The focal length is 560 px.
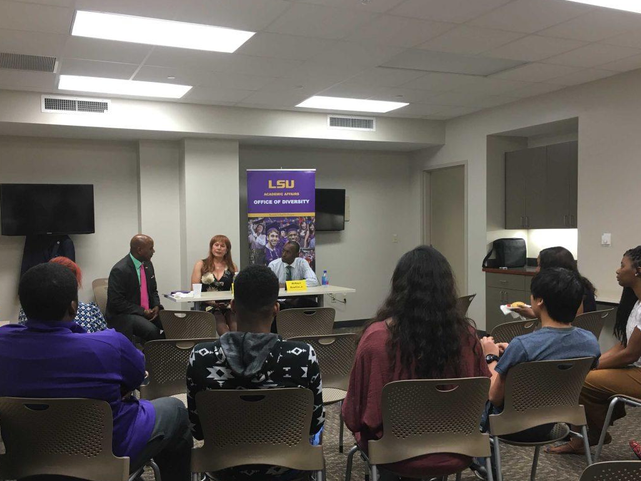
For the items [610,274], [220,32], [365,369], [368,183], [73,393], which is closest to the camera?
[73,393]

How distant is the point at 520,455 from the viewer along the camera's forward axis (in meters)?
3.47

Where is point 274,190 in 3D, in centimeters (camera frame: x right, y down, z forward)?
(-60, -65, 736)

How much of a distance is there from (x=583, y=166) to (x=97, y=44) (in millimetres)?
4924

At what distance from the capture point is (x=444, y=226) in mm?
8494

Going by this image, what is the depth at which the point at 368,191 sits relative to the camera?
344 inches

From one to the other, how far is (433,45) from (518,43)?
0.68 m

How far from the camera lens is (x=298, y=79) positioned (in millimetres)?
5656

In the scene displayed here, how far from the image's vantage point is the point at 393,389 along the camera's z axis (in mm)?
1990

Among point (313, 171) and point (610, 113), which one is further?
point (313, 171)

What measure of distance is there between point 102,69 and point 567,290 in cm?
441

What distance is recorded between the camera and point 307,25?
13.6ft

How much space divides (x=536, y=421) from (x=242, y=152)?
20.4 feet

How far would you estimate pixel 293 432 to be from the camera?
6.48ft

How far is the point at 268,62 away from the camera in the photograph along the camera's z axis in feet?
16.5

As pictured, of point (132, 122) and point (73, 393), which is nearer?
point (73, 393)

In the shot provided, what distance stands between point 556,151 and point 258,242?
3.79m

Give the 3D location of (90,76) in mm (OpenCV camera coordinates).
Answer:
(-2194, -1558, 5363)

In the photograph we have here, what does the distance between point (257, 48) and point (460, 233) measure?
15.0 feet

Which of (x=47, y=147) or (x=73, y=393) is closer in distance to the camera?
(x=73, y=393)

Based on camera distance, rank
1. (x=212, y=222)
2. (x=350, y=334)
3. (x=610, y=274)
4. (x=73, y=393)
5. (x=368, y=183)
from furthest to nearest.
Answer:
1. (x=368, y=183)
2. (x=212, y=222)
3. (x=610, y=274)
4. (x=350, y=334)
5. (x=73, y=393)

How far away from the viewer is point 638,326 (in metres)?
3.14

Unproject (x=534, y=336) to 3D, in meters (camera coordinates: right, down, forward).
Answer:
(0.95, 0.43, 2.53)
